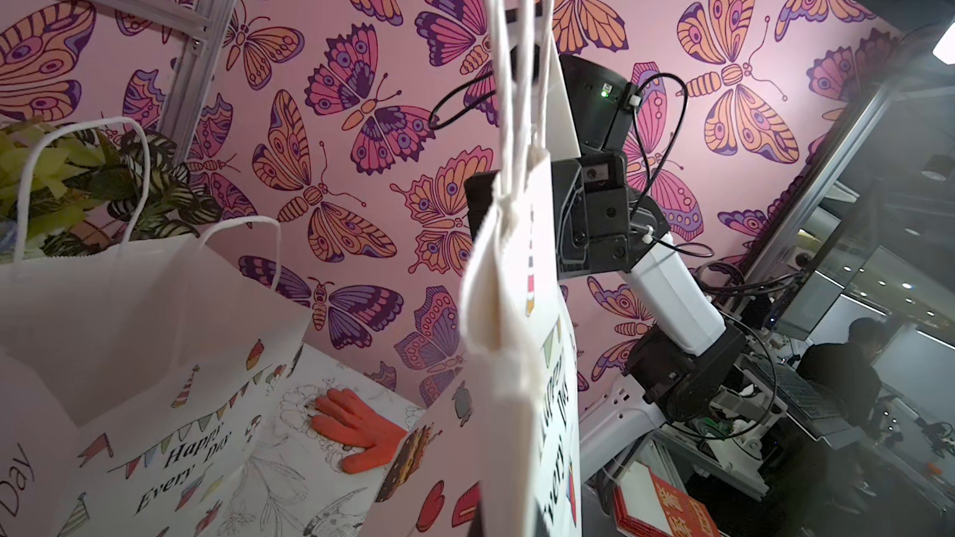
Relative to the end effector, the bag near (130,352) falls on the left.
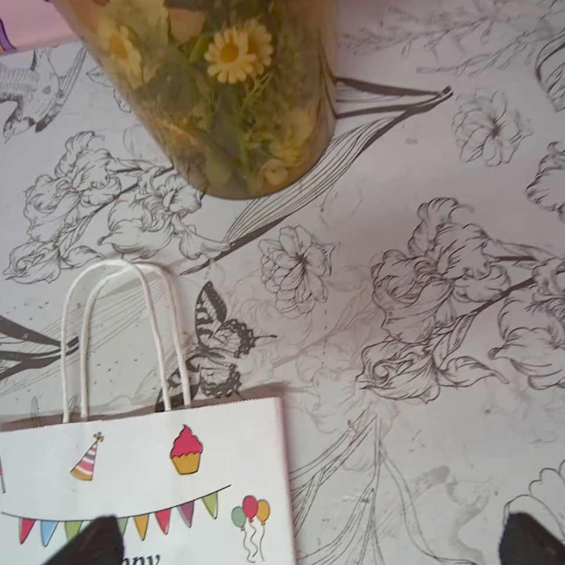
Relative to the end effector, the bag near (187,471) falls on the left.
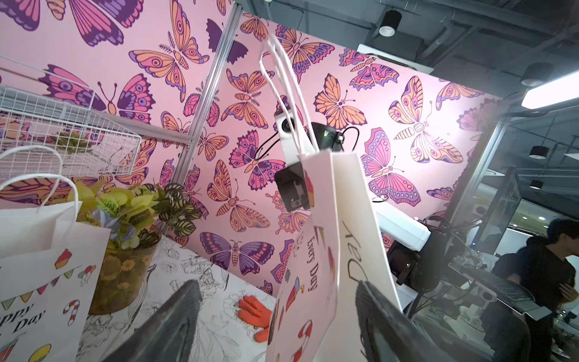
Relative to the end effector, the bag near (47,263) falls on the left.
